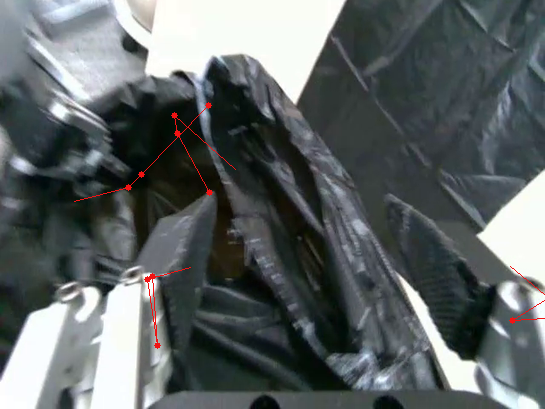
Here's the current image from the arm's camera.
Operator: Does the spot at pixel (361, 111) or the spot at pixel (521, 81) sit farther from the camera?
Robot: the spot at pixel (361, 111)
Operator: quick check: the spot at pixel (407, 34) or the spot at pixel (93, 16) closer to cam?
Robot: That's the spot at pixel (407, 34).
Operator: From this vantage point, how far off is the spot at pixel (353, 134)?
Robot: Maybe 42.1 cm.
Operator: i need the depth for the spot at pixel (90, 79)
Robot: Looks like 88.5 cm.
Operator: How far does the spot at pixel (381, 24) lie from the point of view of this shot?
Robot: Looks like 36.5 cm.
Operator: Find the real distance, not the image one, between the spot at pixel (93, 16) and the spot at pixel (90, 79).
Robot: Somewhere around 30.4 cm.
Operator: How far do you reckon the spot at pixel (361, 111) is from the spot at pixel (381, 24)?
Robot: It's about 8.9 cm.
